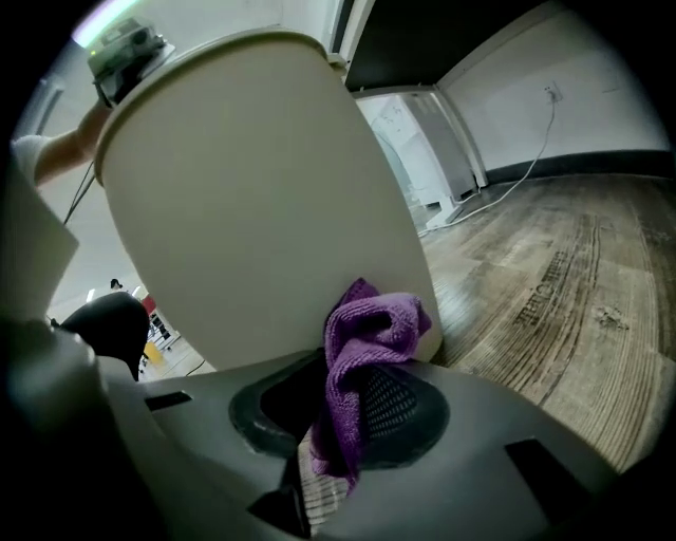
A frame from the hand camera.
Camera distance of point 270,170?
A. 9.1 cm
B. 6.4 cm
A.
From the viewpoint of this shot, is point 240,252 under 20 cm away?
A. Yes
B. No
A.
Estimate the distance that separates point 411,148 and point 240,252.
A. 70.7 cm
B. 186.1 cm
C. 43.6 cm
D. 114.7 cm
D.
